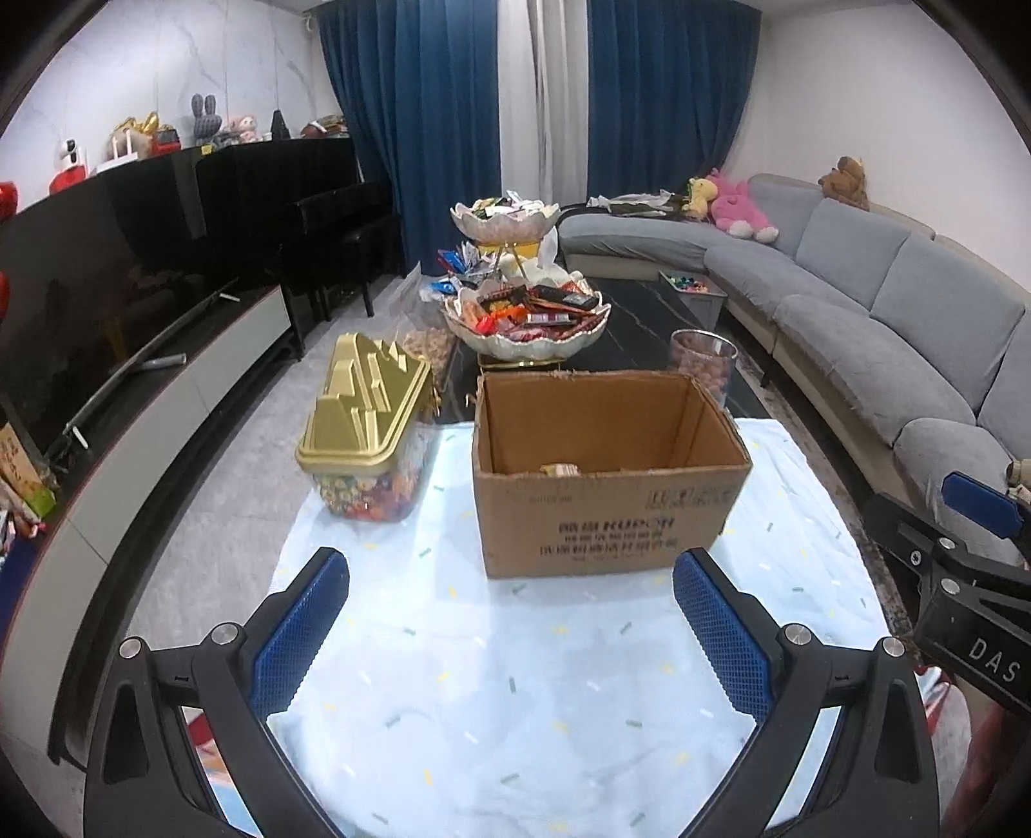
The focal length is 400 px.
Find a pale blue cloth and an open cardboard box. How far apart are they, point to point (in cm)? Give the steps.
Pale blue cloth: pixel (515, 697), depth: about 29.1 cm
Open cardboard box: pixel (606, 503), depth: about 30.5 cm
Offset in the image plane: about 18.7 cm
Depth offset = 30.5 - 29.1 = 1.4 cm
Distance = sqrt(offset in the image plane^2 + depth offset^2) = sqrt(18.7^2 + 1.4^2) = 18.8 cm
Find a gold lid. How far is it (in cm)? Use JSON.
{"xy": [363, 413], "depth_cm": 39.3}
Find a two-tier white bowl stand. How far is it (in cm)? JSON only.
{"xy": [525, 323], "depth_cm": 59.7}
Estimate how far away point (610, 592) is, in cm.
36.7
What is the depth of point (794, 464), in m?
0.478
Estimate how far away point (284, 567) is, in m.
0.389
